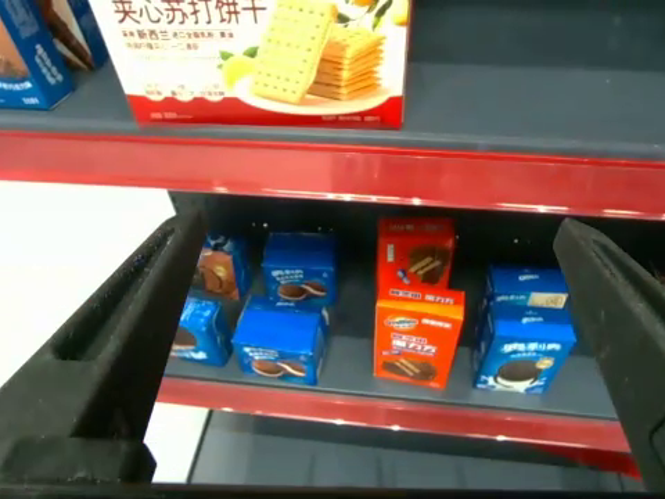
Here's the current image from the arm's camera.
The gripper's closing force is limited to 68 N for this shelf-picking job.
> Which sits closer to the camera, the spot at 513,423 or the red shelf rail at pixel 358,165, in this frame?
The red shelf rail at pixel 358,165, by the look of it.
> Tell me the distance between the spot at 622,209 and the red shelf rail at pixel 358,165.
19.9 cm or so.
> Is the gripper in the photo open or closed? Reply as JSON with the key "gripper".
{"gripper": "open"}
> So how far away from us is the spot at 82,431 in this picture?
It's about 7.1 cm away.
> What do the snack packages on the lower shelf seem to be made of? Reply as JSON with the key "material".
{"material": "cardboard"}
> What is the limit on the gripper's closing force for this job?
The gripper's closing force is limited to 68 N.
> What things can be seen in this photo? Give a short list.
Snack boxes, shelves with red edges, black gripper fingers
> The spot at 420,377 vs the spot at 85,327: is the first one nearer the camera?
no
